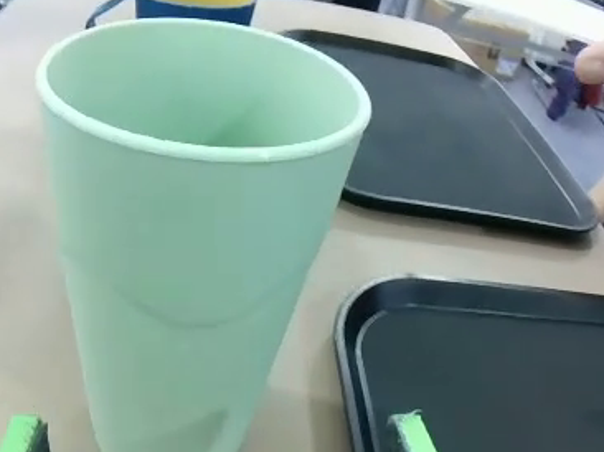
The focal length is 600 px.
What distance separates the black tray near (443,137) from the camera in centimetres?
Depth: 50.2 cm.
